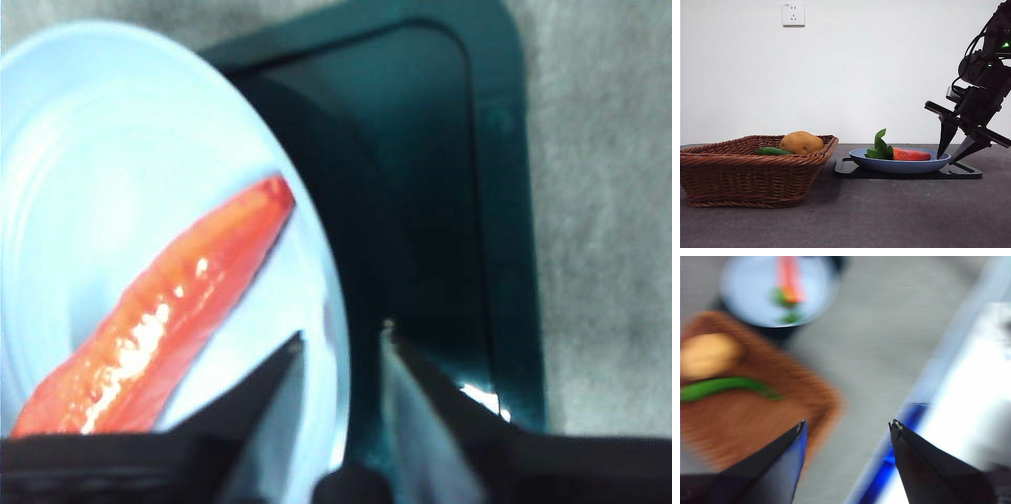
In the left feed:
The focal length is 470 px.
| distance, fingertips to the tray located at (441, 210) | 49 mm |
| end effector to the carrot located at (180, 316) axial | 23 mm |
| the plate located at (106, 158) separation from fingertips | 124 mm |
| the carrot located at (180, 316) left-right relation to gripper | left |
